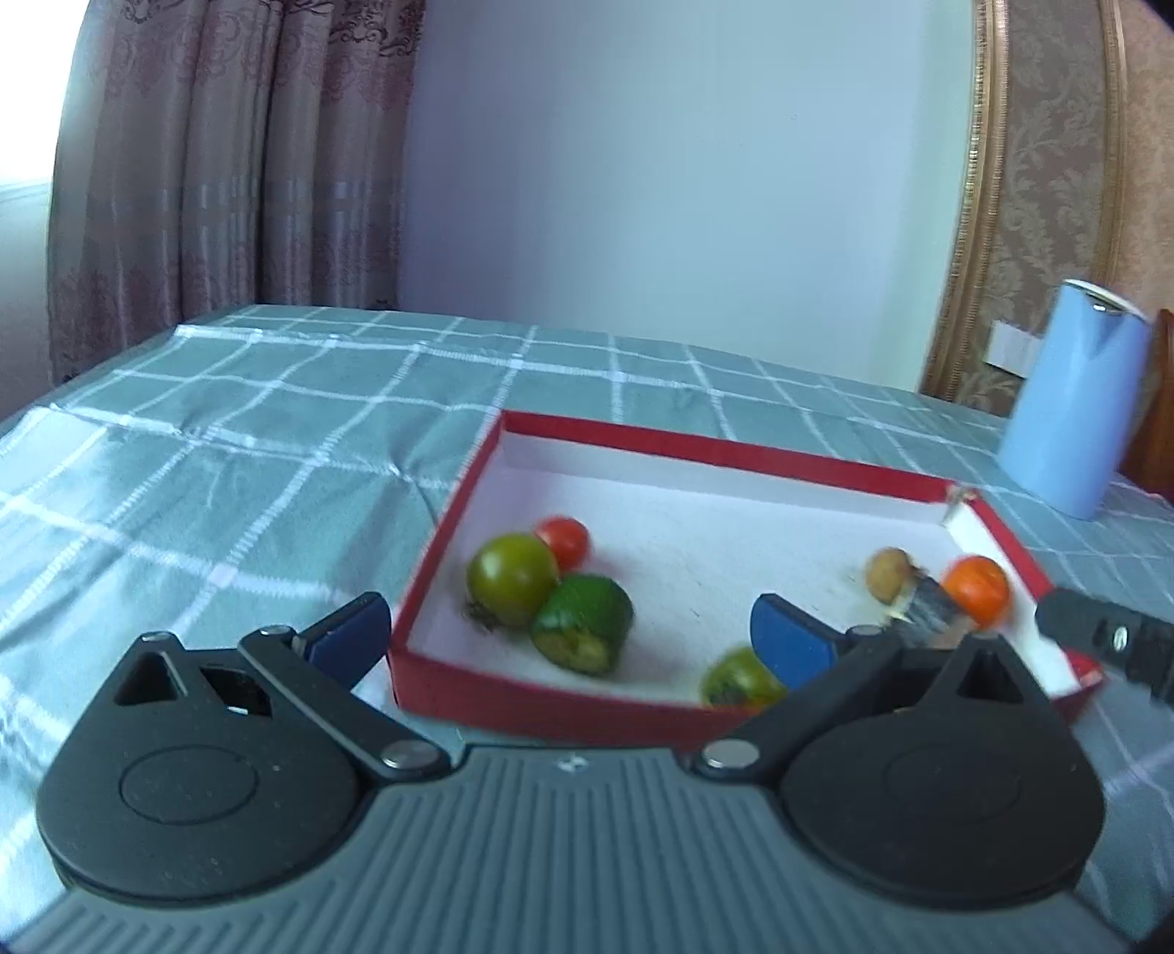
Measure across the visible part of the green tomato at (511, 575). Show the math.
Real size ≈ 3.9 cm
Endpoints: (481, 621), (537, 538)
Apparent size = √((537 − 481)² + (621 − 538)²) = 100 px
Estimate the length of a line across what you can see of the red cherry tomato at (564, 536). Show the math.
Real size ≈ 2.5 cm
Endpoints: (550, 516), (582, 563)
Apparent size = √((582 − 550)² + (563 − 516)²) = 57 px
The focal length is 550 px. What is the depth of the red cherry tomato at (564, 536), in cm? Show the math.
Depth = focal length × real size ÷ apparent size = 550 × 2.5 ÷ 57 = 24.1 cm
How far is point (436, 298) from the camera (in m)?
1.26
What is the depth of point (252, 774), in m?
0.05
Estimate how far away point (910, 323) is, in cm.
95.4
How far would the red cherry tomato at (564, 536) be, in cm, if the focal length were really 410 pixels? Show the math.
Depth = focal length × real size ÷ apparent size = 410 × 2.5 ÷ 57 = 18.0 cm
